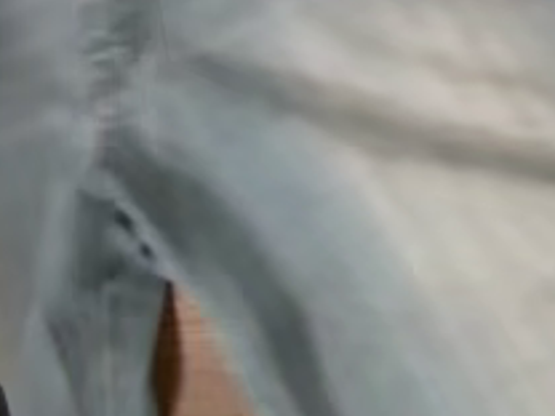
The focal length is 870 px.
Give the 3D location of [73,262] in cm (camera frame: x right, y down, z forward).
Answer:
(-9.0, 2.4, 41.6)

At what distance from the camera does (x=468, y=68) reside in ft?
1.089

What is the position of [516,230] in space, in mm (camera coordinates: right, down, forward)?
(91, 9, 321)

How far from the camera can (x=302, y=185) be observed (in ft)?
1.194

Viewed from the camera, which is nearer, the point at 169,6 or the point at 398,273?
the point at 398,273

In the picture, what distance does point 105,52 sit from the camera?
1.356ft

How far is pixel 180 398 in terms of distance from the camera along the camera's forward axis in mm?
387

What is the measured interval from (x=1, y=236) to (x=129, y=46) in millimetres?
110

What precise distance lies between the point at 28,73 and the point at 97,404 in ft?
0.521

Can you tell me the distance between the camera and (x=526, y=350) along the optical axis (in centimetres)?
31.8

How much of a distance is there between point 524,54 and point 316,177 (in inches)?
3.90

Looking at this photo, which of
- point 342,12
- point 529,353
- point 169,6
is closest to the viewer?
point 529,353

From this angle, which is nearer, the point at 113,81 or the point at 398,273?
the point at 398,273

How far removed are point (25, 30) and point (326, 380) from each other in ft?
0.741

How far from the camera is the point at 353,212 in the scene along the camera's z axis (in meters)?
0.353

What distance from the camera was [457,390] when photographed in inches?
13.02

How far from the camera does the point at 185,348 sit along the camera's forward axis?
1.270ft

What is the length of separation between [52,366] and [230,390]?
0.303ft

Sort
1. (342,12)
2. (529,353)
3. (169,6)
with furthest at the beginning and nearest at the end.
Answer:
(169,6)
(342,12)
(529,353)

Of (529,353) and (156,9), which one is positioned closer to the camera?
(529,353)

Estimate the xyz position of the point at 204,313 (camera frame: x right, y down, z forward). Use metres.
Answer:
(-0.029, 0.044, 0.383)

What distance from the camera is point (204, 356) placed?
1.256 feet

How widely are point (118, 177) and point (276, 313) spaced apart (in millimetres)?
99
